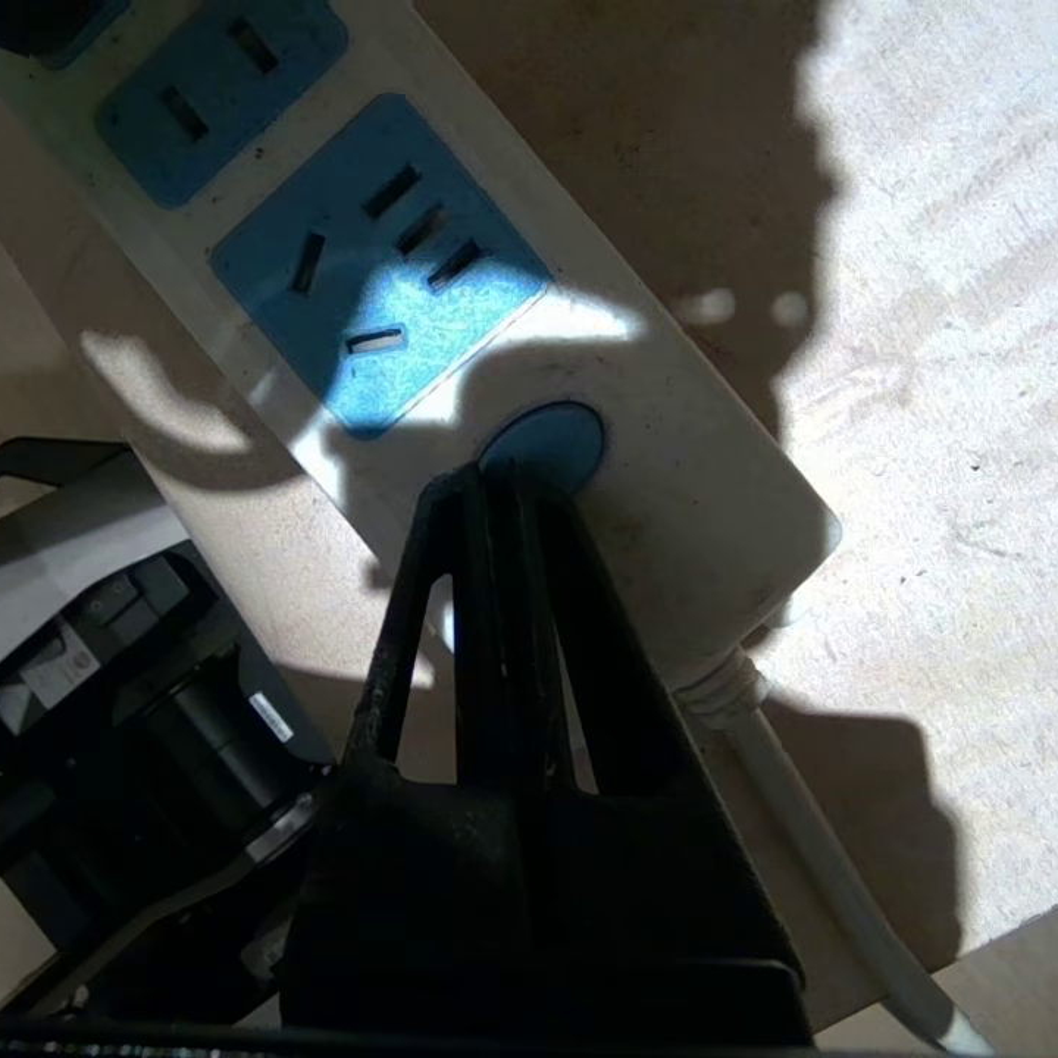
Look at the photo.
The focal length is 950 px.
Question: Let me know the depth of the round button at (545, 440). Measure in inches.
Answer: 5.2 inches.

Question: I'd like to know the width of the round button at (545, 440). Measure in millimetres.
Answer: 10 millimetres.

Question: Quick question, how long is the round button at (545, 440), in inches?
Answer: 0.6 inches.

